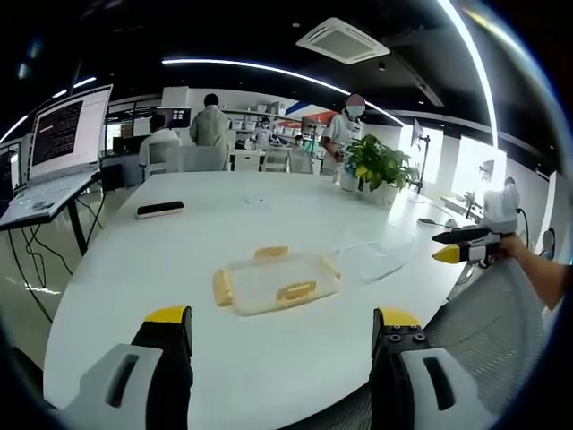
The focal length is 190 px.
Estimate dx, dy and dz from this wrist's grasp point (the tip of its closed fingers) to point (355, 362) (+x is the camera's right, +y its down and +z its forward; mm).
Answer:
(86, 114, 42)

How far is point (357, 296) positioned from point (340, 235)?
0.747 feet

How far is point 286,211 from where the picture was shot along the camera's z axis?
0.589 meters

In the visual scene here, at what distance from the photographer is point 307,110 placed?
5744mm

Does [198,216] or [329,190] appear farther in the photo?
[329,190]

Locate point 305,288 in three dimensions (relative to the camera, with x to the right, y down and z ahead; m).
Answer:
(0.029, 0.091, 0.247)

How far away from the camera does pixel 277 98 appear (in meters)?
5.559

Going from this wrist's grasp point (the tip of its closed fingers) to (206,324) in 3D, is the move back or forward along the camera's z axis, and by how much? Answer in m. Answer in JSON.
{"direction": "forward", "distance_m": 0.071}

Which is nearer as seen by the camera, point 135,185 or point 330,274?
point 330,274

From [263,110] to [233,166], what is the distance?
147.72 inches

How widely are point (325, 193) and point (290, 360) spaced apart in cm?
79.8

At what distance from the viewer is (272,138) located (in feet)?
17.474

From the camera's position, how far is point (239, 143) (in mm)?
5529

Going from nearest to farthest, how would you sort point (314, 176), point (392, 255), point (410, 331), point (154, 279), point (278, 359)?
point (410, 331) < point (278, 359) < point (154, 279) < point (392, 255) < point (314, 176)

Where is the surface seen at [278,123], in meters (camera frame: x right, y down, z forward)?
(-0.190, -3.311, 5.750)

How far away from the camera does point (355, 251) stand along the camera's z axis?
412mm

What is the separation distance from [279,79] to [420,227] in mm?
5618

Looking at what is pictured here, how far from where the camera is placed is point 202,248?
34.4 cm

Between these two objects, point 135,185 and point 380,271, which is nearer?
point 380,271

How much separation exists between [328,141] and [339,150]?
20.6 cm

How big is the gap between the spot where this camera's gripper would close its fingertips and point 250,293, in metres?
0.153

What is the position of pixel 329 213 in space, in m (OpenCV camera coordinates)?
(0.150, -0.029, 0.629)

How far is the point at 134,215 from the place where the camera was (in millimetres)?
420

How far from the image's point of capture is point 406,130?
446.4 cm

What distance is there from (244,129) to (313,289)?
20.332ft

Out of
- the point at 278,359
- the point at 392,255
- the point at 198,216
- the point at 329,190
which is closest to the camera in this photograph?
the point at 278,359

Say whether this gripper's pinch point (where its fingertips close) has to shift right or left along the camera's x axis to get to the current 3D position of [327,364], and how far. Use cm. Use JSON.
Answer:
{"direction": "right", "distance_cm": 5.1}
